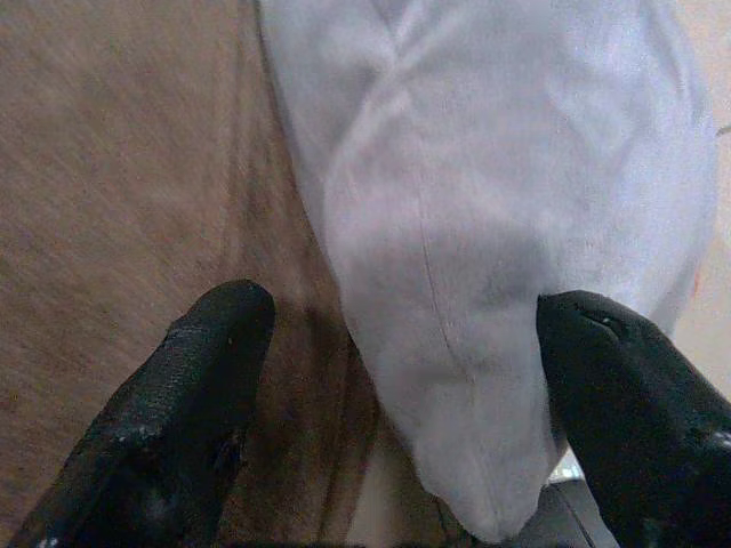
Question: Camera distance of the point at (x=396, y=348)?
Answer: 9.3 cm

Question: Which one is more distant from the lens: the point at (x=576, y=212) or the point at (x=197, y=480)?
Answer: the point at (x=576, y=212)

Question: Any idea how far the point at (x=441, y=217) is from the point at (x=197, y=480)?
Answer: 5.9 cm

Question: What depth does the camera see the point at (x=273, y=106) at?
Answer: 13.7 cm

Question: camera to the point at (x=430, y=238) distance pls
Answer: 8.6 cm

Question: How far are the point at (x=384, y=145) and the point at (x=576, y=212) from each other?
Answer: 4.7 cm

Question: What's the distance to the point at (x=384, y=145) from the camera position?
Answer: 9.5 cm

